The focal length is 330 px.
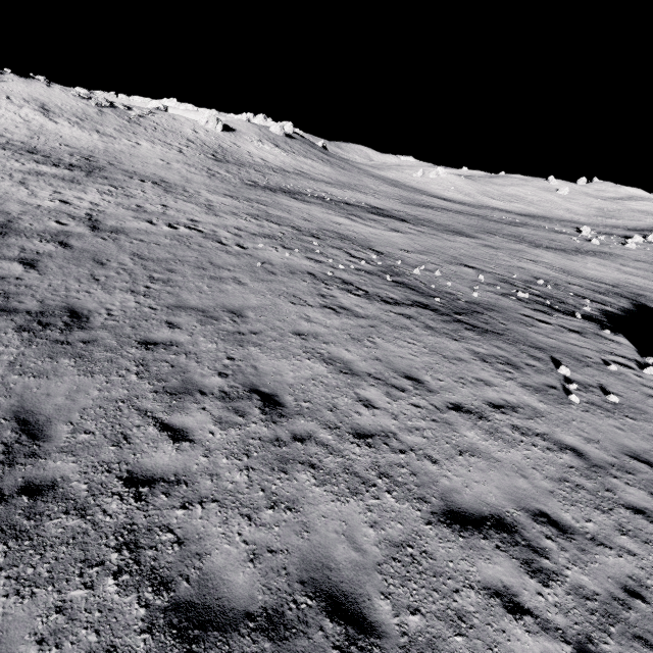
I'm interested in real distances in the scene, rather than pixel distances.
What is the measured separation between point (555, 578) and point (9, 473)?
845 centimetres

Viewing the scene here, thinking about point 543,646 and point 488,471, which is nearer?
point 543,646

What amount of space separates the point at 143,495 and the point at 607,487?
29.4 feet

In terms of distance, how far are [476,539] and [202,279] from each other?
1129 cm

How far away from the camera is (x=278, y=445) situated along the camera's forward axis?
247 inches

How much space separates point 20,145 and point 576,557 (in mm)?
40880

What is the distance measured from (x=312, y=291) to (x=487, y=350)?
6.82 m

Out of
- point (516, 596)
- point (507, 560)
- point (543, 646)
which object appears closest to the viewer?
point (543, 646)

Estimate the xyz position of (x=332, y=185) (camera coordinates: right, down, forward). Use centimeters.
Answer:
(83, -2087, 4822)

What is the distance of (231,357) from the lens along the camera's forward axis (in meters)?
8.45

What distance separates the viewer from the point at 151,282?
11.3 m

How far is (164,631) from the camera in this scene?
3676mm

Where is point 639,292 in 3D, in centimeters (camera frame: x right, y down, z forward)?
(2453, -268, 2561)

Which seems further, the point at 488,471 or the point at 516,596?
the point at 488,471

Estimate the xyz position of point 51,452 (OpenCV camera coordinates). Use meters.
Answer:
(-4.44, 2.04, 5.28)

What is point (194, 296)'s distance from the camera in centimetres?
1102

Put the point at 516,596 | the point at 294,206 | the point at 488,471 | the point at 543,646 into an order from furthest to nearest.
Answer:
1. the point at 294,206
2. the point at 488,471
3. the point at 516,596
4. the point at 543,646

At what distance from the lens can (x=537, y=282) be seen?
21.6 meters

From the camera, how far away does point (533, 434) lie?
313 inches

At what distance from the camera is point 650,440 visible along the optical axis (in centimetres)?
855

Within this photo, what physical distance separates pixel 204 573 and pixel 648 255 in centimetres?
6256

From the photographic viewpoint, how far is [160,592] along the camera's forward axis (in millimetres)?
3979

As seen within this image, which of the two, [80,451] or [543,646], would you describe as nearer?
[543,646]
